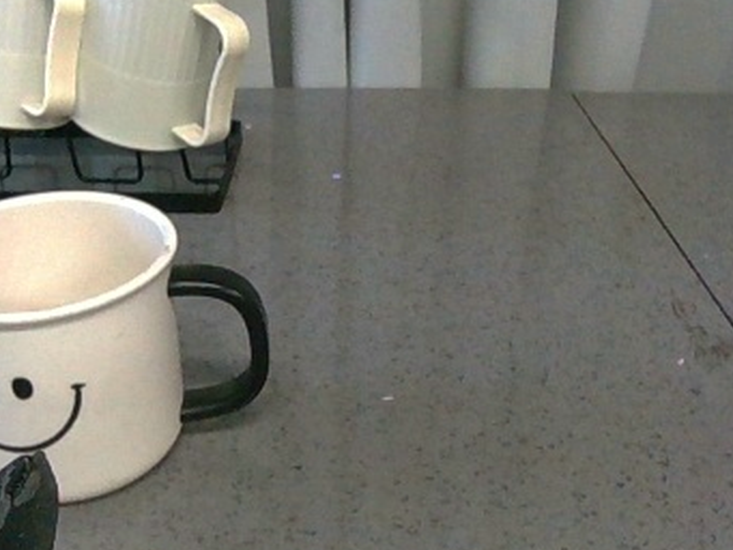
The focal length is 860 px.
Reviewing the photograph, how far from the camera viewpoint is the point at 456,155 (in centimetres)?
59.0

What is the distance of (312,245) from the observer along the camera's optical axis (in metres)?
0.473

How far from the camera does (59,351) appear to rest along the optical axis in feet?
0.853

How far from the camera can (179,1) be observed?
419mm

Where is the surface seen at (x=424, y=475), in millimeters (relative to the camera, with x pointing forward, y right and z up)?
(319, 21, -74)

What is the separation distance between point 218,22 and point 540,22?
36.6 cm

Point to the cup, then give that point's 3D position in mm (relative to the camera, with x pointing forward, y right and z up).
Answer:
[50,340], at (257, -97, -20)

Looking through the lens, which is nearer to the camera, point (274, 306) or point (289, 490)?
point (289, 490)

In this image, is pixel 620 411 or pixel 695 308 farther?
pixel 695 308

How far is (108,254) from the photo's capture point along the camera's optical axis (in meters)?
0.334

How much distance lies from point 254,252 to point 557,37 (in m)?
0.394

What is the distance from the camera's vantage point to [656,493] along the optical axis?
31.6cm

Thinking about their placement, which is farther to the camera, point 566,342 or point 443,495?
point 566,342

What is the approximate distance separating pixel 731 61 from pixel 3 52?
0.597 meters

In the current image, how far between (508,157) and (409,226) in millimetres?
127

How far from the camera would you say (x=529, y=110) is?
2.226 feet

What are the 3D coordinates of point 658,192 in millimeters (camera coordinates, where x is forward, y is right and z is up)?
(544, 181, 51)

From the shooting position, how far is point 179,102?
1.485 ft
